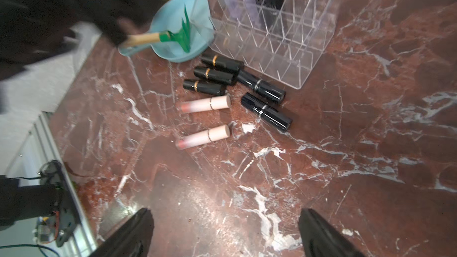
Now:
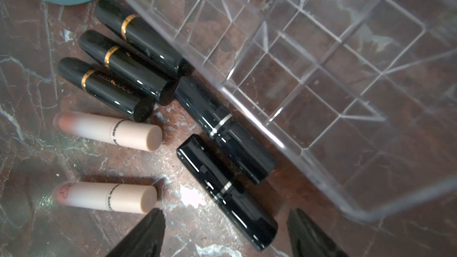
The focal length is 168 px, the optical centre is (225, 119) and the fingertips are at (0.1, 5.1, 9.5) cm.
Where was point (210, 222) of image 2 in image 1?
[260, 137]
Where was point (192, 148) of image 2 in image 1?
[247, 96]
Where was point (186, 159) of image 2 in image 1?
[245, 101]
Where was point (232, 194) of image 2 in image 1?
[266, 109]
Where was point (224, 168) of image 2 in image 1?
[262, 102]
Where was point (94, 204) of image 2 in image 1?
[200, 140]
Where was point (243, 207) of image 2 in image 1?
[273, 112]
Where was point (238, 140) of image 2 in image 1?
[265, 85]
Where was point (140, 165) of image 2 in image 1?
[219, 120]
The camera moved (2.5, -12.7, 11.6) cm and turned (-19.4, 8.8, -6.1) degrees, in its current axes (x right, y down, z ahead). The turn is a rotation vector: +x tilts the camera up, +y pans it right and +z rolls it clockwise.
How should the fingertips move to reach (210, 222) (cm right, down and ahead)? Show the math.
In image 1: (260, 137)
Lens distortion: small
Without the rotation = (260, 137) rotated by (19.4, -8.8, 6.1) degrees = (235, 82)
Parallax in y = 82 - 222 = -140 px
Pixels from centre = 82 - 119 = -37 px
Depth = (focal length × move down - pixels from centre × move ahead) / parallax = (168 × (-12.7) - (-37) × 11.6) / (-140) = (-2133.6 - (-429.2)) / (-140) = -1704.4 / (-140) = 12.2 cm
Right of the camera ≈ -1.1 cm
Down from the camera ≈ 7.0 cm
From the fingertips = (right, down, depth) - fingertips = (-1.1, 7.0, 12.2) - (0.1, 5.1, 9.5) = (-1.2, 1.9, 2.7) cm
Between the fingers? no
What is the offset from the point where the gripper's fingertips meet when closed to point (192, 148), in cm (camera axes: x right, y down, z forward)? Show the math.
In image 1: (247, 96)
Lens distortion: small
Without the rotation = (247, 96) rotated by (19.4, -8.8, 6.1) degrees = (228, 35)
Parallax in y = 35 - 148 = -113 px
Pixels from centre = 35 - 119 = -84 px
Depth = (focal length × move down - pixels from centre × move ahead) / parallax = (168 × (-12.7) - (-84) × 11.6) / (-113) = (-2133.6 - (-974.4)) / (-113) = -1159.2 / (-113) = 10.3 cm
Right of the camera = (x - centre x) × depth / focal length = (192 - 225) × 10.3 / 168 = -2.0 cm
Down from the camera = (y - centre y) × depth / focal length = (148 - 119) × 10.3 / 168 = 1.8 cm
From the fingertips = (right, down, depth) - fingertips = (-2.0, 1.8, 10.3) - (0.1, 5.1, 9.5) = (-2.1, -3.3, 0.8) cm
Between the fingers? no
